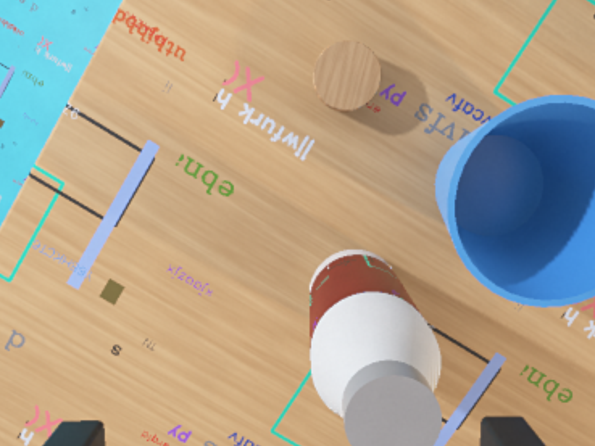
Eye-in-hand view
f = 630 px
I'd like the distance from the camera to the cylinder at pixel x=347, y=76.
roughly 306 mm
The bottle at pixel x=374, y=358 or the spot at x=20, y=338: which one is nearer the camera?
the bottle at pixel x=374, y=358
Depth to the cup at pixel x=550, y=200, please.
roughly 321 mm
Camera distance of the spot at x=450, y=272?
roughly 341 mm
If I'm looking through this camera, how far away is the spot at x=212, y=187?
roughly 336 mm
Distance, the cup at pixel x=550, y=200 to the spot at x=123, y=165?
roughly 223 mm
